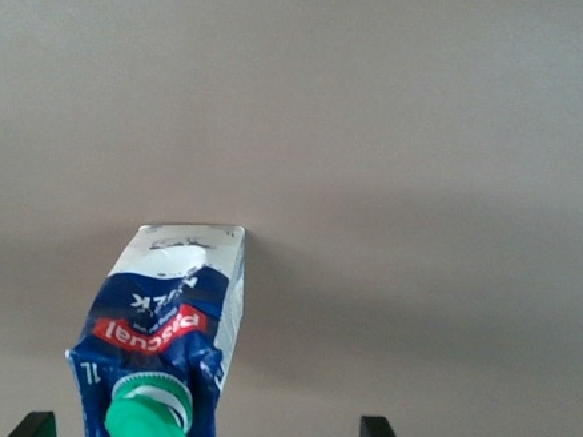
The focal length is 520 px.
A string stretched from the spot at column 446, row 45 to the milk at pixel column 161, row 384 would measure 28 cm.
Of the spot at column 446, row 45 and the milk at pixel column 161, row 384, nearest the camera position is the milk at pixel column 161, row 384.
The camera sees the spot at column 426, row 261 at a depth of 38 cm.
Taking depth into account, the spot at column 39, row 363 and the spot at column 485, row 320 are 34 cm apart.
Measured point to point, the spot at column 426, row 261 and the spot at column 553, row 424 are 18 cm apart.
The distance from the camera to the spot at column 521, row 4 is 34 cm.
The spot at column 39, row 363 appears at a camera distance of 38 cm.
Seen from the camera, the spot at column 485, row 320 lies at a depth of 39 cm.
